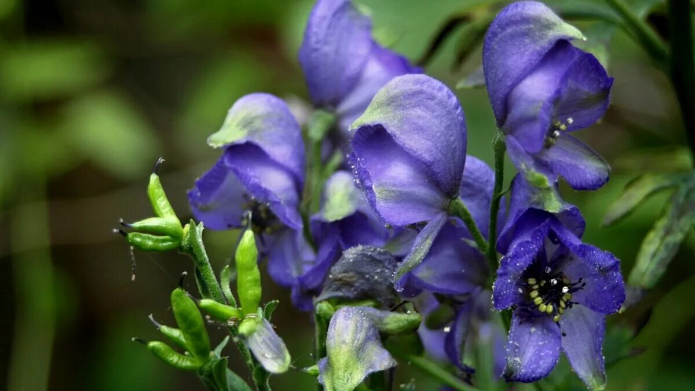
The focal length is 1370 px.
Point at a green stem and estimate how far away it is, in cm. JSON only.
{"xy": [218, 296], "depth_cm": 21.8}
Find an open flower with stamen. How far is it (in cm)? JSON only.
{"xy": [553, 290], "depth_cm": 23.6}
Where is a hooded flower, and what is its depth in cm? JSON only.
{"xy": [411, 156], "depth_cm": 23.5}
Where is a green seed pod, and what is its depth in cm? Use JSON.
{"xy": [248, 273], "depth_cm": 22.1}
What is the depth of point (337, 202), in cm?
25.8
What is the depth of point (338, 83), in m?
0.29
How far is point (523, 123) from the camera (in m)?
0.23
